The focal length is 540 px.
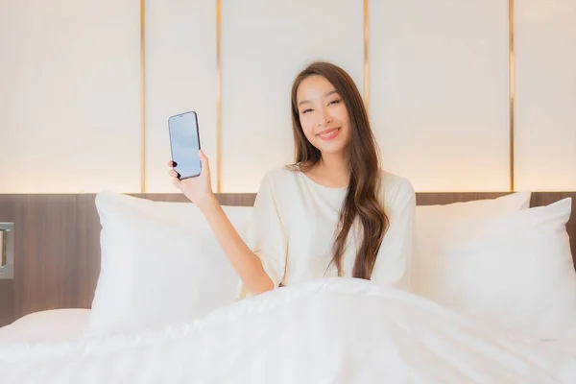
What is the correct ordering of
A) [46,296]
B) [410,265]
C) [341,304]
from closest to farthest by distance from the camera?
[341,304]
[410,265]
[46,296]

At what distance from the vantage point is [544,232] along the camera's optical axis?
1.58m

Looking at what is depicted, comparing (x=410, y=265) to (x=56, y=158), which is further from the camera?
(x=56, y=158)

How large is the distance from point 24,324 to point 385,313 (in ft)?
3.62

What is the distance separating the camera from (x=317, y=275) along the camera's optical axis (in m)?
1.51

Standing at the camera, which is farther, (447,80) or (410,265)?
(447,80)

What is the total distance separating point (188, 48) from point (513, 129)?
3.91 feet

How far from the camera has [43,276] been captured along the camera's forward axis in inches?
70.2

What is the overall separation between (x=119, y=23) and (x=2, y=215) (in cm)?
77

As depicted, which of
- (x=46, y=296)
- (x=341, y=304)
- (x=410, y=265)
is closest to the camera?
(x=341, y=304)

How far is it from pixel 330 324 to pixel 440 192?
1.12 m

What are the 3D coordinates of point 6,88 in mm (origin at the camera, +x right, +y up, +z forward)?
(-975, 357, 1868)

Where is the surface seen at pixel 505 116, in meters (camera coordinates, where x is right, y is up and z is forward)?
(0.78, 0.27, 1.94)

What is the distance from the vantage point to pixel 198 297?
1.49m

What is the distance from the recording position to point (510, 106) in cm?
193

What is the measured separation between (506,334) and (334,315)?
14.4 inches

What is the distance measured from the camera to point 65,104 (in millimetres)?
1878

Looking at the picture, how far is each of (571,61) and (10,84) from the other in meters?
1.98

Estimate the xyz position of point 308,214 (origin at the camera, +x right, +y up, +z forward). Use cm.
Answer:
(6, -7, 156)

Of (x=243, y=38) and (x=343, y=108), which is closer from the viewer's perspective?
(x=343, y=108)

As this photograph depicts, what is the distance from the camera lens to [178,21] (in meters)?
1.91

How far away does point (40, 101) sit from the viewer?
73.7 inches

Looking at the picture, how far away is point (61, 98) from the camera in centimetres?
188
